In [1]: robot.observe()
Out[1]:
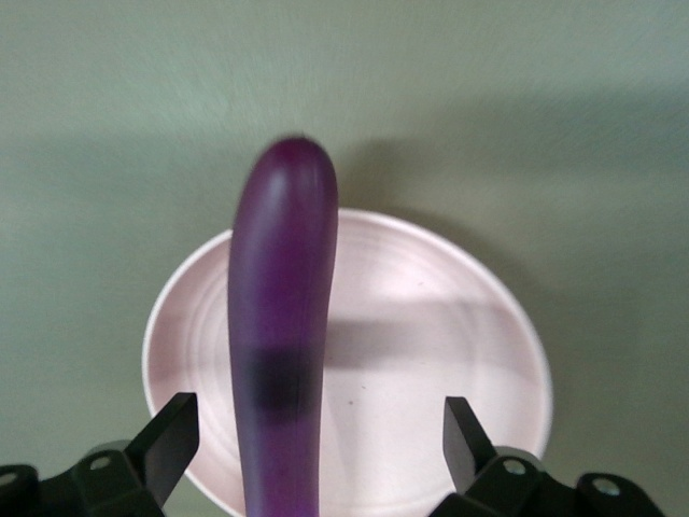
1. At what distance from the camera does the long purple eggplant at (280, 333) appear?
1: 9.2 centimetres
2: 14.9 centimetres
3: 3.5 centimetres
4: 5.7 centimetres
2
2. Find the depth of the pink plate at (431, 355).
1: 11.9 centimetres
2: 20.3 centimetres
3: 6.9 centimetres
2
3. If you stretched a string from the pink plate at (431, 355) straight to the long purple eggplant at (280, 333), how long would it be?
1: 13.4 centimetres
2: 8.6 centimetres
2
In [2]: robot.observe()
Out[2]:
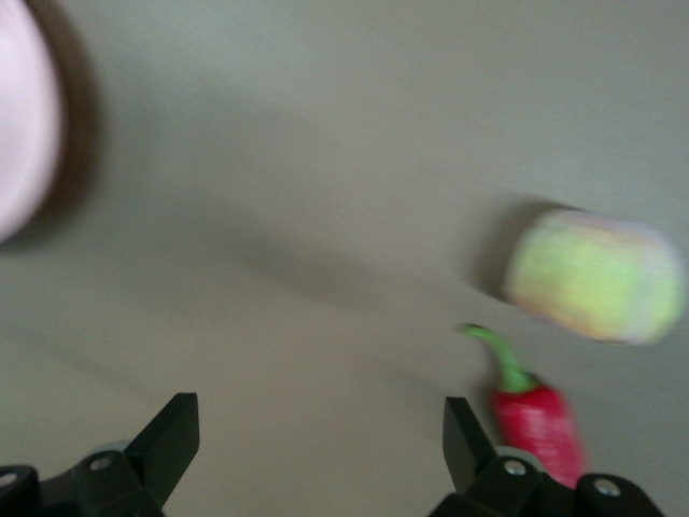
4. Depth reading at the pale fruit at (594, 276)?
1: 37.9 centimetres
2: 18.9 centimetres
2
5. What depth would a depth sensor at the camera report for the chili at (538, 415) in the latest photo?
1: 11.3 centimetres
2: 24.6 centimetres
2
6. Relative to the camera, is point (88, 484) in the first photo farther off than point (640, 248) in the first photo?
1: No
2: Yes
1
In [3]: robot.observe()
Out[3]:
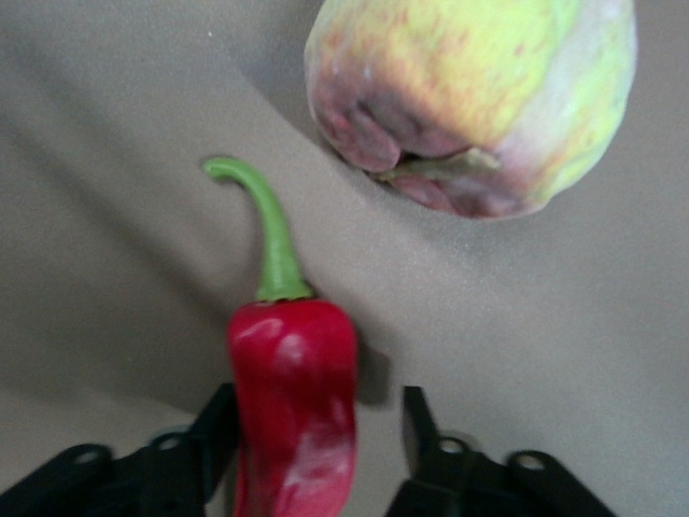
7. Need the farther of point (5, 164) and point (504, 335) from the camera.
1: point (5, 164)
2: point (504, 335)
2
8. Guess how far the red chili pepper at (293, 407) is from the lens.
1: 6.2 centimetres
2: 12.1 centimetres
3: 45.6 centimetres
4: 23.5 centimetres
2
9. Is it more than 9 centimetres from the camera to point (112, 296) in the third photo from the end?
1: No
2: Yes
2
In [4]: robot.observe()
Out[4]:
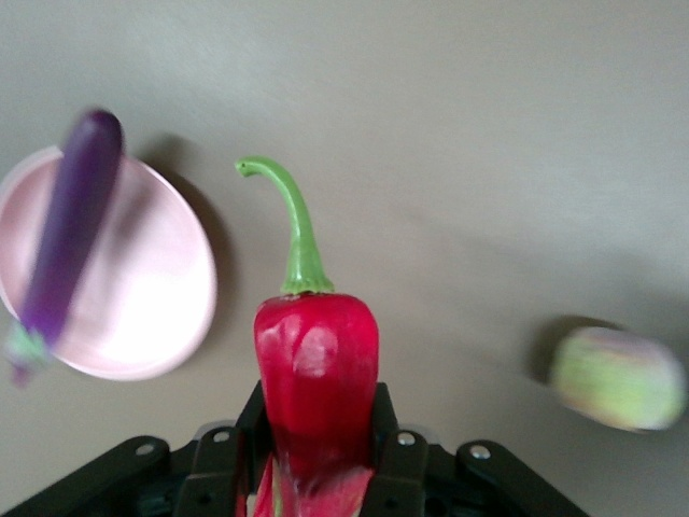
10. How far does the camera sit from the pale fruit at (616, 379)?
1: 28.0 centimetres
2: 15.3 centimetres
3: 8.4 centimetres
1
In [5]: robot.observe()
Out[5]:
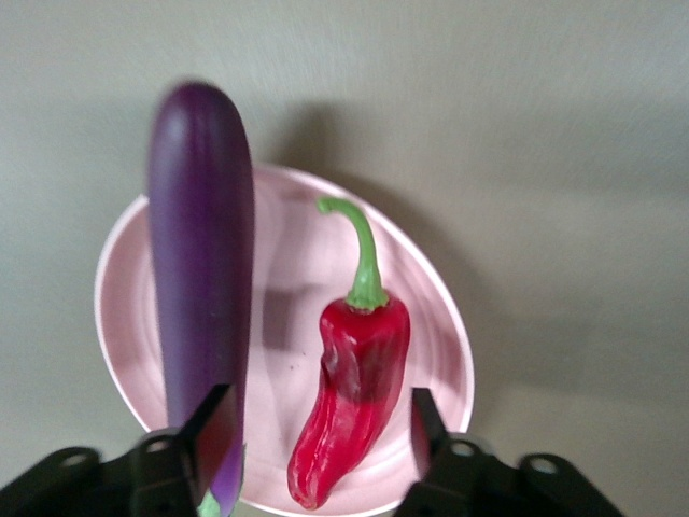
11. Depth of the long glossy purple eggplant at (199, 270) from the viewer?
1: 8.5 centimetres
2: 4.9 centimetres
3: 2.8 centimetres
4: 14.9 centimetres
4
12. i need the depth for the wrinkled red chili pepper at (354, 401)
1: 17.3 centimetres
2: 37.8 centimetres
1
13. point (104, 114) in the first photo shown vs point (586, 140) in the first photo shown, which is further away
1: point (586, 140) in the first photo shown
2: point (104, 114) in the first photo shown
2
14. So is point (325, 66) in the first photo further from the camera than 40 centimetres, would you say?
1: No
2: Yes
1
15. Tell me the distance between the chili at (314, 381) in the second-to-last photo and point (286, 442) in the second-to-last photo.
2.2 centimetres
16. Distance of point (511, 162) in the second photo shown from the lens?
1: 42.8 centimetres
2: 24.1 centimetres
2
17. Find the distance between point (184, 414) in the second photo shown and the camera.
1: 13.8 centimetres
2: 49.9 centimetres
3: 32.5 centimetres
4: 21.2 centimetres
1
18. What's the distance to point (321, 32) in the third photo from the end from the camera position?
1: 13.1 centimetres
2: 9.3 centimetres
2
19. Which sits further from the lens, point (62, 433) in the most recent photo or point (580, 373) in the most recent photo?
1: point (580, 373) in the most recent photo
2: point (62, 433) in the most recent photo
2
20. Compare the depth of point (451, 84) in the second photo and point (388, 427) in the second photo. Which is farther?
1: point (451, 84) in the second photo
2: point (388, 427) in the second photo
2
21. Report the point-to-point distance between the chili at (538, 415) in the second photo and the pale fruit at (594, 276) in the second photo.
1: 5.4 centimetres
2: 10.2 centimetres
2
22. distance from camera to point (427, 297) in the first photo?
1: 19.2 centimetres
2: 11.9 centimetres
1
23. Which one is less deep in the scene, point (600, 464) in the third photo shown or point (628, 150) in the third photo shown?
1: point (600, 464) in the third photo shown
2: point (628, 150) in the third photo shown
2
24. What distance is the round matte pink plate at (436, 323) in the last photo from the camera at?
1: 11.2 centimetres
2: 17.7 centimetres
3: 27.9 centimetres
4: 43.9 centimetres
2
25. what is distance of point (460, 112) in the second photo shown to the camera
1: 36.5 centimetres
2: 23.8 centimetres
2
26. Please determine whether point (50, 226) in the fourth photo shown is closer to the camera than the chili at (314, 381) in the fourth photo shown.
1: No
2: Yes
1
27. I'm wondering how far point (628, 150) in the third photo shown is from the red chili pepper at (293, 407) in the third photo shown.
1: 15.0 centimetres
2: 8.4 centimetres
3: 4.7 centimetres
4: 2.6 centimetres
1
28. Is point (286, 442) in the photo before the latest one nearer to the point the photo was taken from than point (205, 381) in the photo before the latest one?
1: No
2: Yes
2
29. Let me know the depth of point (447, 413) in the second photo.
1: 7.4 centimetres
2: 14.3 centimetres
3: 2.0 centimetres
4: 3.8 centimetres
2
